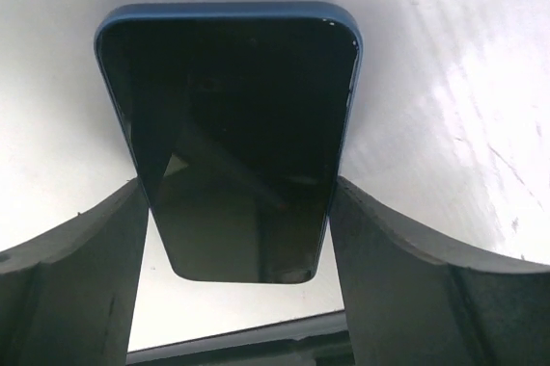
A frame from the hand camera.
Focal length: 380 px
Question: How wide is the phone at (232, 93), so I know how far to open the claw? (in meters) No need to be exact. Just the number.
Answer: 0.07

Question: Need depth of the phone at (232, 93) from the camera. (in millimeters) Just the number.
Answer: 109

